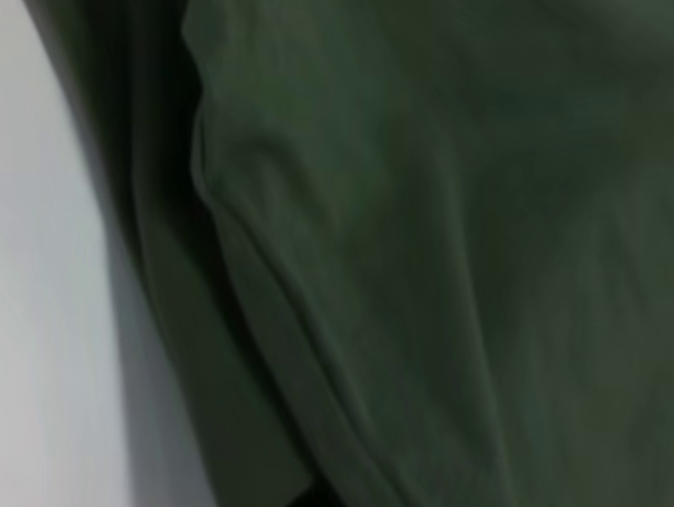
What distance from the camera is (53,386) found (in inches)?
7.24

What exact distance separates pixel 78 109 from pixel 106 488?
0.272 feet

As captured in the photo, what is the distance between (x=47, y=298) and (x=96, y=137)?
0.038 m

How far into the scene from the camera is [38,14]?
19.7 centimetres

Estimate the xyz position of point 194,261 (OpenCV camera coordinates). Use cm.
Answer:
(-3.1, 0.2, 19.7)

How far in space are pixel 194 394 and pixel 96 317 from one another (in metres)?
0.027

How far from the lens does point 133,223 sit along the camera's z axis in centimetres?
20.1

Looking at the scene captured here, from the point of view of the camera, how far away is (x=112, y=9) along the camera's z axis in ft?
0.665

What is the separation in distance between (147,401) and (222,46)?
82 millimetres

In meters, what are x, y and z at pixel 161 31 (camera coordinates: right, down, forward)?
(-0.040, -0.051, 0.205)

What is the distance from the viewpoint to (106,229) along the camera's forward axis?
0.647 ft

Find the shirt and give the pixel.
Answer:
[484,218]

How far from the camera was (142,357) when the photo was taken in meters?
0.197

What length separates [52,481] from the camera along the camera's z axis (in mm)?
180

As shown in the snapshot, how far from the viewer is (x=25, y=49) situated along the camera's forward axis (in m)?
0.193
